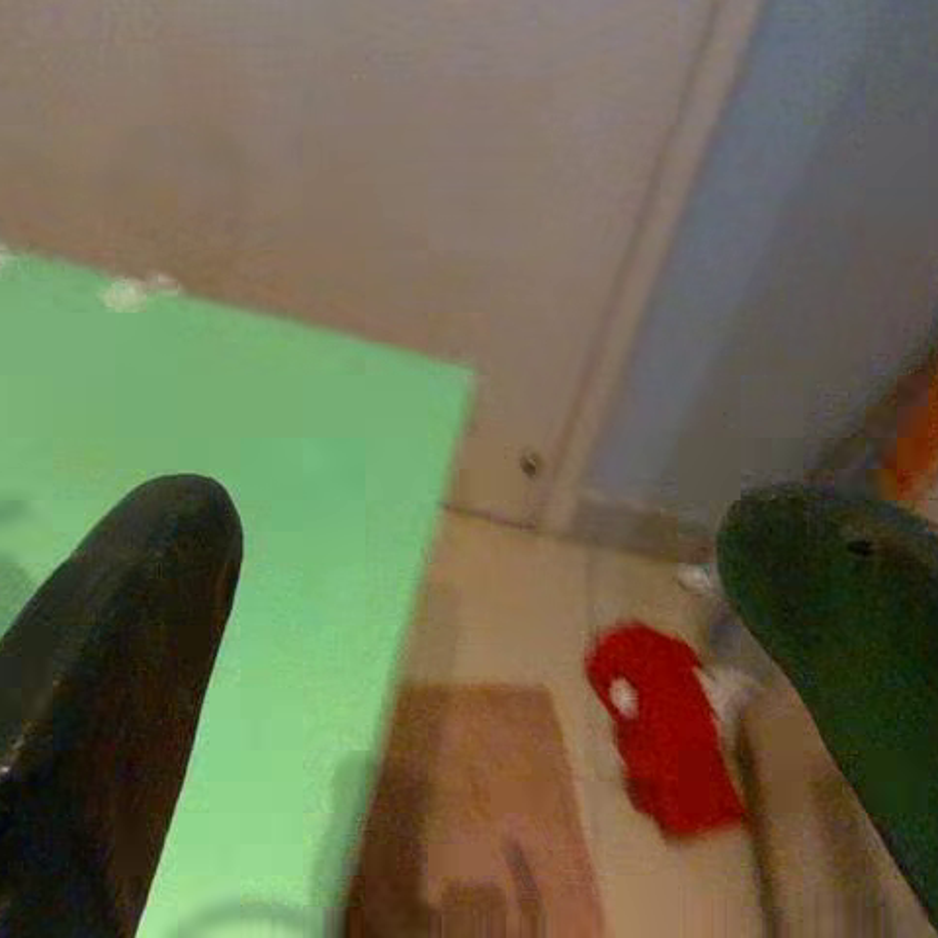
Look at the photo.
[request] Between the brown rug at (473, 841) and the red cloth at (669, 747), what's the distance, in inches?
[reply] About 9.7 inches
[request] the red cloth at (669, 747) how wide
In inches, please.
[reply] About 4.5 inches
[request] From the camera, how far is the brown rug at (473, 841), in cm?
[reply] About 83.7 centimetres
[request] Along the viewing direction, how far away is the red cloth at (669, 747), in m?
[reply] About 0.897 metres
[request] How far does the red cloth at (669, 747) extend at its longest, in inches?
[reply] About 9.6 inches
